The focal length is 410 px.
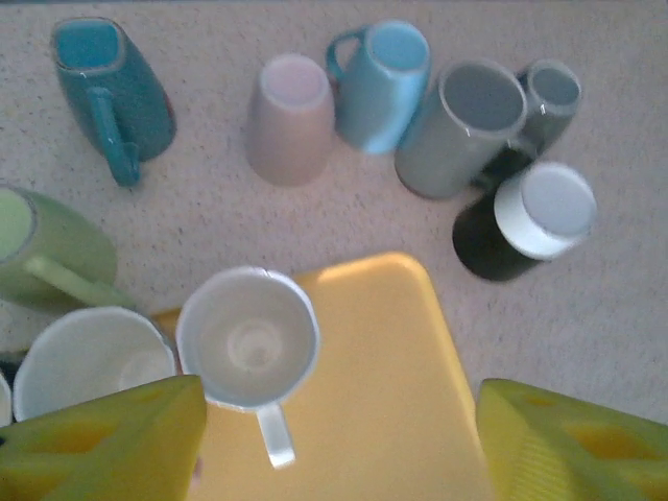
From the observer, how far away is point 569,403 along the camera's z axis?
0.247 feet

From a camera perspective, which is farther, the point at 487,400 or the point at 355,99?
the point at 355,99

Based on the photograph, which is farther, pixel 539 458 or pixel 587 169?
pixel 587 169

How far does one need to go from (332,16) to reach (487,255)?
327mm

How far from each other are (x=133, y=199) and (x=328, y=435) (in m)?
0.270

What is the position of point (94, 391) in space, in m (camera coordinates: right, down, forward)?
(-0.156, 0.092, 0.261)

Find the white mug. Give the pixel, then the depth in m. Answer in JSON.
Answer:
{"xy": [248, 336], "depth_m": 0.332}

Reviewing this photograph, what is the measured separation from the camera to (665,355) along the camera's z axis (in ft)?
1.311

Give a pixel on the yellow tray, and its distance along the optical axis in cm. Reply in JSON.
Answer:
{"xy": [365, 397], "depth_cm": 34.6}

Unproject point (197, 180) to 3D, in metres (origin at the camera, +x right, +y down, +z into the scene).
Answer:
(-0.129, -0.066, 0.385)

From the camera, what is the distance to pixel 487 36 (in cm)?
49.5

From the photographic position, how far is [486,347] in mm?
377

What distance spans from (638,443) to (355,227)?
33.5 centimetres

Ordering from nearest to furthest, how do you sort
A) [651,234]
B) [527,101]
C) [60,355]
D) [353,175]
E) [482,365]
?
[60,355]
[527,101]
[482,365]
[353,175]
[651,234]

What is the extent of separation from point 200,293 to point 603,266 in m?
0.402

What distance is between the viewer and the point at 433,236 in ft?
1.322

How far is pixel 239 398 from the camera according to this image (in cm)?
24.2

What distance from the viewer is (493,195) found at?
13.76 inches

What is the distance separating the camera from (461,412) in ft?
1.157
